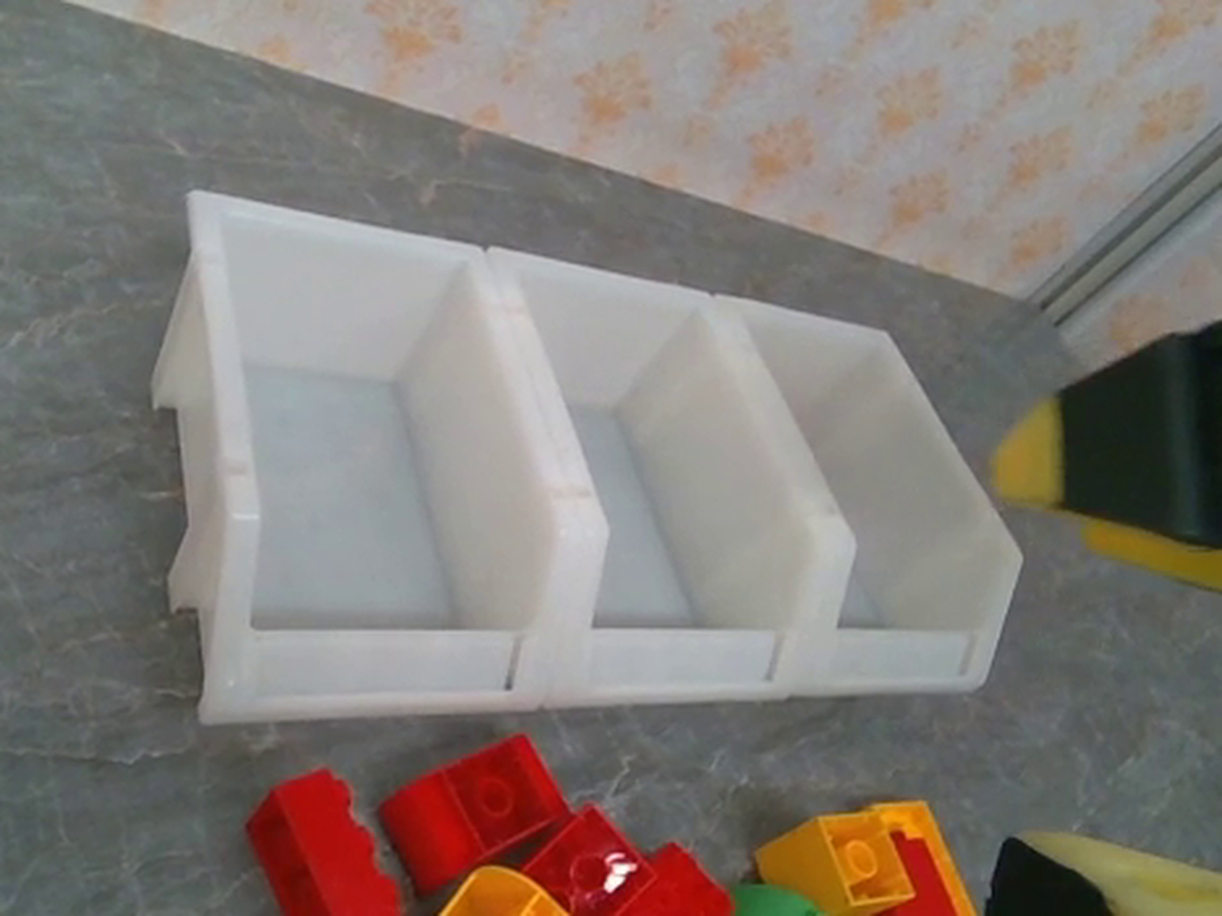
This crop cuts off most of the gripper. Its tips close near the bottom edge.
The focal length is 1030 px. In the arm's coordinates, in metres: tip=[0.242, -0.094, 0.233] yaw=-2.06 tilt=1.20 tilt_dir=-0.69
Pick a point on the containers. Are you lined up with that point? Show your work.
Containers: at (519, 511)
Spot straight below the gripper: below the picture
Offset right in the picture ≈ 0.095 m
Offset up in the picture ≈ 0.202 m
Picture right, in the arm's axes = (cos(yaw), sin(yaw)) = (cos(-2.06), sin(-2.06)) = (-0.470, -0.883)
Picture up, in the arm's axes = (-sin(yaw), cos(yaw)) = (0.883, -0.470)
Move = offset right · picture right + offset up · picture up = 0.095 · (-0.470, -0.883) + 0.202 · (0.883, -0.470) = (0.134, -0.179) m
Target = tip + move = (0.242, -0.094) + (0.134, -0.179) = (0.376, -0.273) m
Length of the move = √(0.134² + (-0.179)²) = 0.224 m
Lined up (within 0.02 m)? 0.224 ≥ 0.02, so no
